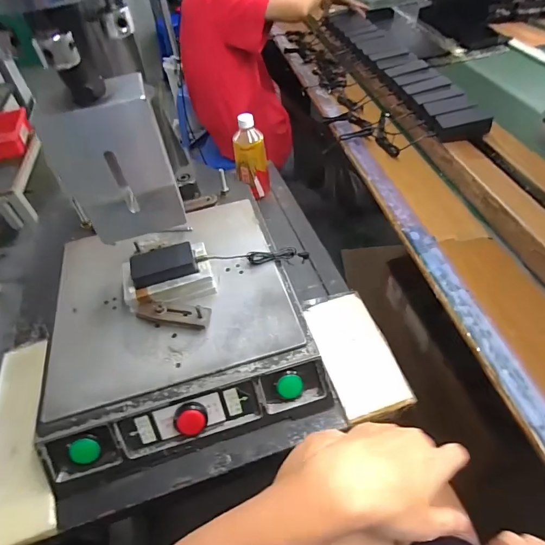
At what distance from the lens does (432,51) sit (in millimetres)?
1190

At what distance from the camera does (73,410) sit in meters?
0.49

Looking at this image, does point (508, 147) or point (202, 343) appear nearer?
point (202, 343)

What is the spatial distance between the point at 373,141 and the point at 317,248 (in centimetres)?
29.1

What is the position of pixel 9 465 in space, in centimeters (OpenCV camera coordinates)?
(-37.2, 27.3, 53.2)

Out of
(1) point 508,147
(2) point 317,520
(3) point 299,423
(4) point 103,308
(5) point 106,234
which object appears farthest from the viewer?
(1) point 508,147

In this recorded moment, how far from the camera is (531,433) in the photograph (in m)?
0.42

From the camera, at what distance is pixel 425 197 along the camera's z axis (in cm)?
70.7

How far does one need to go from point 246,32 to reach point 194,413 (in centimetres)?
102.1

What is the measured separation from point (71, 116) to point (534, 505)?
2.592ft

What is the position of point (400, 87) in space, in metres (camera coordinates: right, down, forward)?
(0.281, -0.406, 0.822)

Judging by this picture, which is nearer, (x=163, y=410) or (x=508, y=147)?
(x=163, y=410)

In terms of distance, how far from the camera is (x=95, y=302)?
59.4 centimetres

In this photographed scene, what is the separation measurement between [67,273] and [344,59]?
0.97 metres

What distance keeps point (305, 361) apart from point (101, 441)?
29.0cm

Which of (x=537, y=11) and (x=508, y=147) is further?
(x=537, y=11)

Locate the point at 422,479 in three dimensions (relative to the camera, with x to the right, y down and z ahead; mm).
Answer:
(111, 152, 277)

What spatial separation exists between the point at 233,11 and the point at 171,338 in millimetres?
944

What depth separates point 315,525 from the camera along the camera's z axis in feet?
0.82

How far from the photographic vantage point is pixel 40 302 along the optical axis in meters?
0.71

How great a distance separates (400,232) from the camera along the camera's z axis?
25.74 inches

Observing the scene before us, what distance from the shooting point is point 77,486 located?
1.616ft

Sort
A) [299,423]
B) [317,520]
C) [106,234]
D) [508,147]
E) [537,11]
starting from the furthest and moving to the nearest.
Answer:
[537,11] > [508,147] > [299,423] > [106,234] > [317,520]
